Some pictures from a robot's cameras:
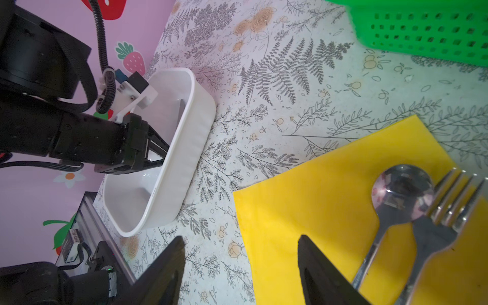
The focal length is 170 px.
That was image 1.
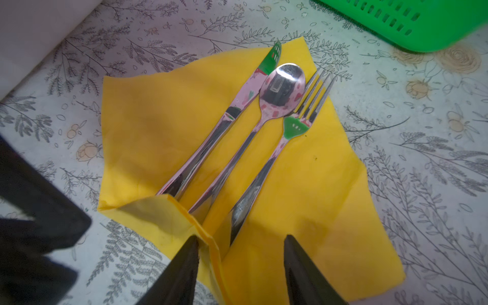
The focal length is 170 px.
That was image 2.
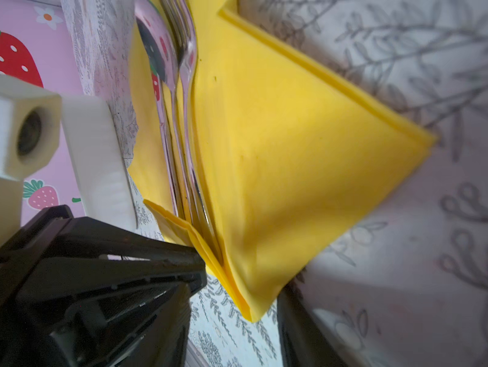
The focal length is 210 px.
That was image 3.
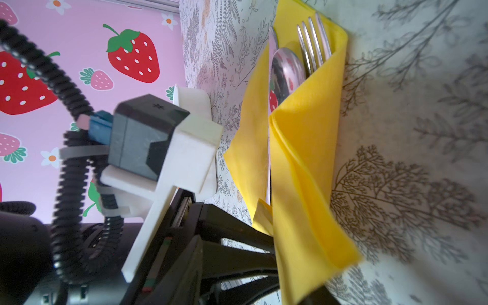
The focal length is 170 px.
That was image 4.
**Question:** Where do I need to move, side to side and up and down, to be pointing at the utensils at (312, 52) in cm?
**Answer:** right by 4.6 centimetres / up by 8.9 centimetres

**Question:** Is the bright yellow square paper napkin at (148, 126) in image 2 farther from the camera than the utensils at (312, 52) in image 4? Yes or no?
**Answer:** yes

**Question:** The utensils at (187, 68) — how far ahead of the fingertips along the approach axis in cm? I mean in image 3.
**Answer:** 6.4 centimetres

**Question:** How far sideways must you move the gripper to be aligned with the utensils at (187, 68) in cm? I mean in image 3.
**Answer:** left by 2.3 centimetres

